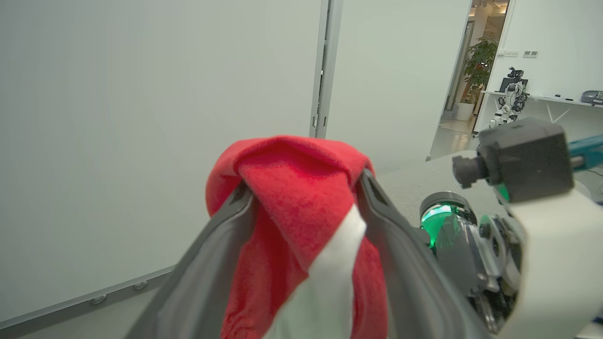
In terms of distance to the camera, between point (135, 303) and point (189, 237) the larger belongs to point (189, 237).
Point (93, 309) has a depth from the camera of 20 inches.
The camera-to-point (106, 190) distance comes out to 21 inches.
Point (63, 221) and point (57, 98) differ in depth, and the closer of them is point (57, 98).
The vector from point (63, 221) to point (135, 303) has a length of 10 inches.
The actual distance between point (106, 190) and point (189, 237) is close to 11 inches.
